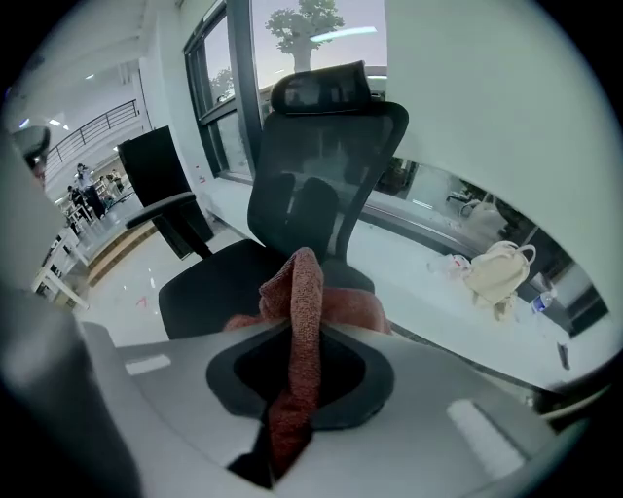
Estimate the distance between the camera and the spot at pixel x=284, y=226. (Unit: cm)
50.8
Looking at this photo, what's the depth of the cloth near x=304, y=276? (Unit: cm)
10.6
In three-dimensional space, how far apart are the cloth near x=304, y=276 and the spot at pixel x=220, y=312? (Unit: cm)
41.1
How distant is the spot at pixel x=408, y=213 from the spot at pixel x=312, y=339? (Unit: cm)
85.8
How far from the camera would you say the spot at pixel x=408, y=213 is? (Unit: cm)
70.6
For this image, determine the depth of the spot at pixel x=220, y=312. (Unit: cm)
37.5
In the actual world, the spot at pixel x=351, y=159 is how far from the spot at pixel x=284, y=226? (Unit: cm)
30.1
